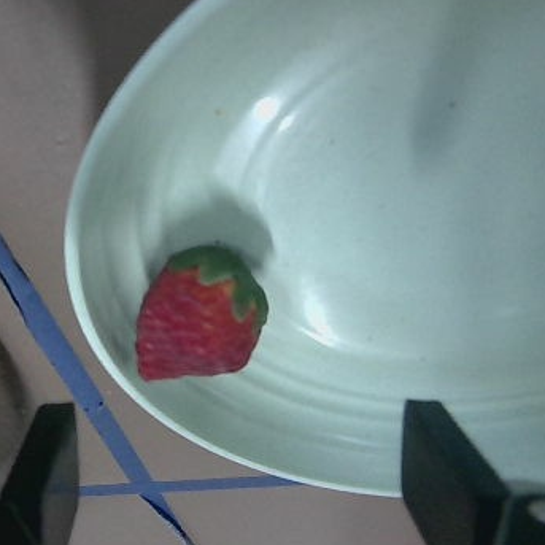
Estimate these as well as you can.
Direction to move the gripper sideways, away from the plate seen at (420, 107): left.
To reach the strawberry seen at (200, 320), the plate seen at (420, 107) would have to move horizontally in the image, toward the left.
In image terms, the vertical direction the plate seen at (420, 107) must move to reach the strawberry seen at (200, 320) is down.
